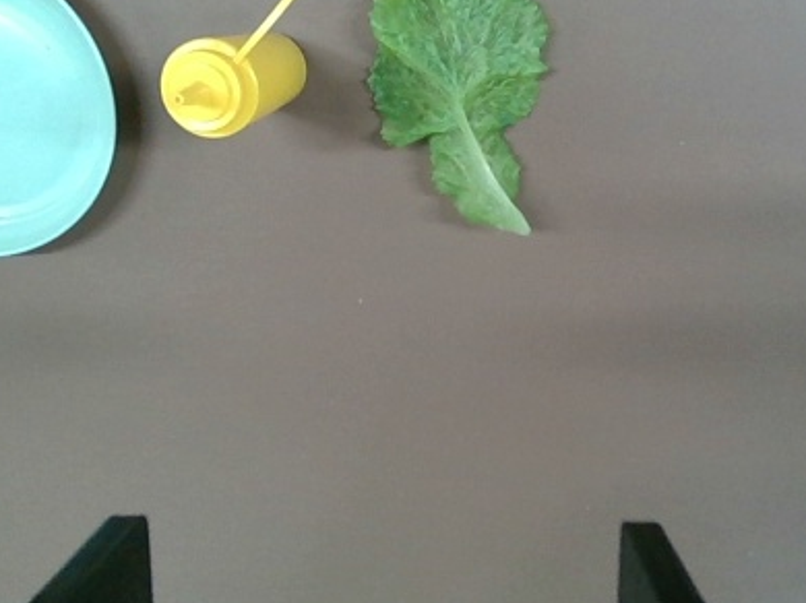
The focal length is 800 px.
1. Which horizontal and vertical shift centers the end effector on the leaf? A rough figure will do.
right by 0.02 meters, then up by 0.13 meters
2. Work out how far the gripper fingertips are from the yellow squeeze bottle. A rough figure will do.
0.27 meters
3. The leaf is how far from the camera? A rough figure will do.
0.50 meters
